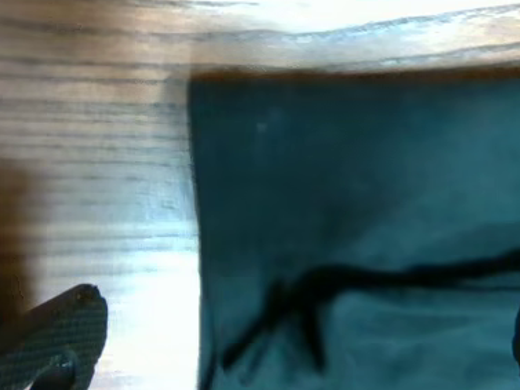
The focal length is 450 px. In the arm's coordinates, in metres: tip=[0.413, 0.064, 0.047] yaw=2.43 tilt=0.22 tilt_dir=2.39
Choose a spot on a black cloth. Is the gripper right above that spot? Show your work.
Black cloth: pixel (414, 199)
Spot straight below the gripper: (274, 180)
Error right in the image: about 0.049 m
Error up in the image: about -0.012 m
Image right, in the arm's axes = (cos(yaw), sin(yaw)) = (cos(2.43), sin(2.43)) = (-0.757, 0.653)
Image up, in the arm's axes = (-sin(yaw), cos(yaw)) = (-0.653, -0.757)
Move = error right * image right + error up * image up = 0.049 * (-0.757, 0.653) + (-0.012) * (-0.653, -0.757) = (-0.029, 0.041) m
Target = tip + move = (0.413, 0.064) + (-0.029, 0.041) = (0.384, 0.105) m
Length of the move = sqrt((-0.029)^2 + 0.041^2) = 0.050 m
Lined up (within 0.02 m)? 0.050 >= 0.02, so no
